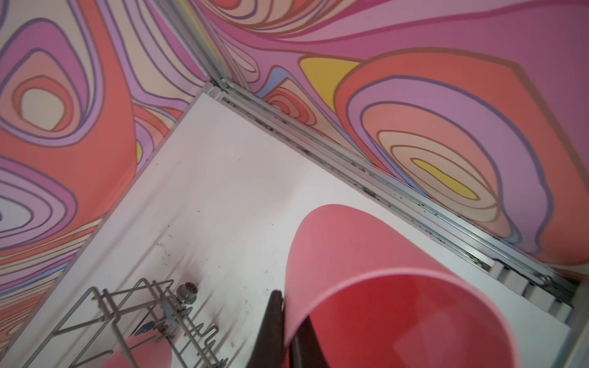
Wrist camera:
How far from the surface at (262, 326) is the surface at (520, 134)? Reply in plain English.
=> approx 23.6 cm
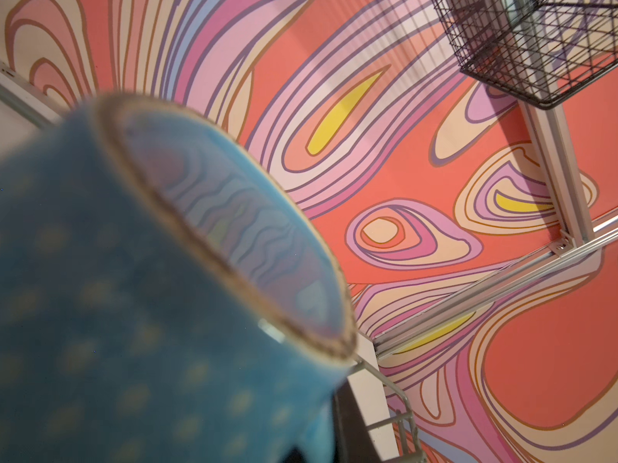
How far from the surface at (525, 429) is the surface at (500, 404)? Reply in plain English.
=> approx 4.1 cm
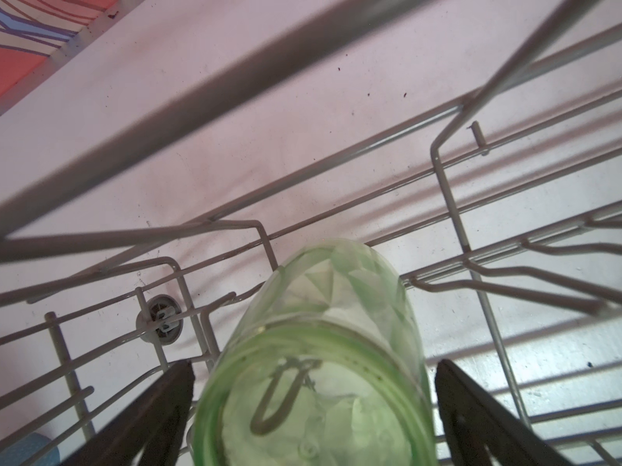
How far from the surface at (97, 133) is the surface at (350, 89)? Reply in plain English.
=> approx 23.3 cm
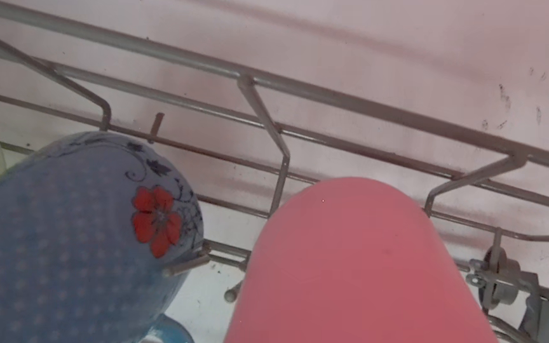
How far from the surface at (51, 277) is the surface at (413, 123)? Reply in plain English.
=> approx 11.8 cm
